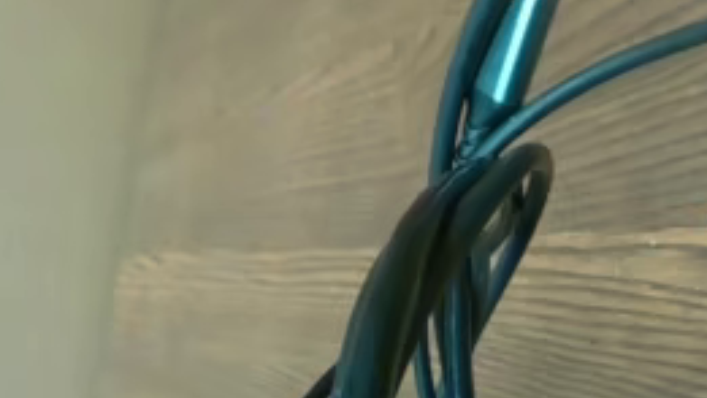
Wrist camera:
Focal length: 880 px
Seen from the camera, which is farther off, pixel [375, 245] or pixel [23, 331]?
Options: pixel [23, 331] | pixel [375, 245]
pixel [23, 331]
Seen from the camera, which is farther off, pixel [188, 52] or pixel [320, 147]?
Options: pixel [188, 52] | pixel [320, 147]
pixel [188, 52]
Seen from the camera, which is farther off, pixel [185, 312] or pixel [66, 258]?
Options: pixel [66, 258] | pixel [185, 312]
pixel [66, 258]
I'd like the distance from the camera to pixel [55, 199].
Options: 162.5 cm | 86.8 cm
86.8 cm
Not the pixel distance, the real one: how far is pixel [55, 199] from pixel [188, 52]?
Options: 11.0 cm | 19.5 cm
19.5 cm
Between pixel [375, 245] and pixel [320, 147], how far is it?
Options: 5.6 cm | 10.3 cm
10.3 cm
